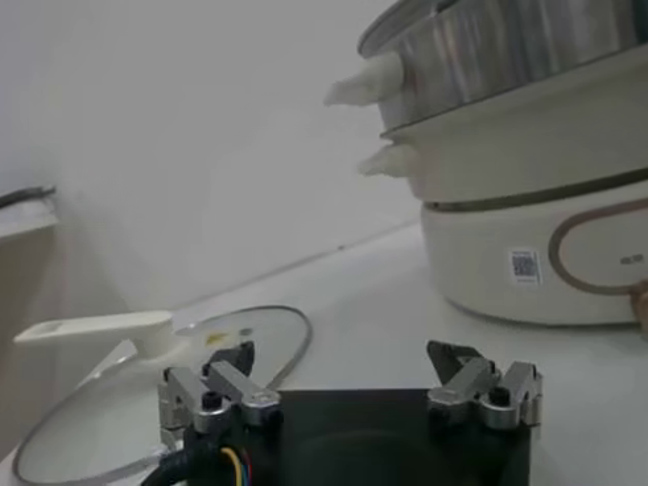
the spot at (x=343, y=251) depth (from camera) (cm):
70.2
the spot at (x=112, y=400) depth (cm):
42.3
dist the spot at (x=272, y=244) to the spot at (x=343, y=251) (cm):
11.7
camera depth of the spot at (x=428, y=283) (cm):
44.8
distance from camera to the spot at (x=272, y=244) (cm):
71.3
lens-to-spot at (x=518, y=134) distance (cm):
24.0
distance from camera to the spot at (x=197, y=259) (cm):
71.0
range to the spot at (x=152, y=307) (cm):
72.2
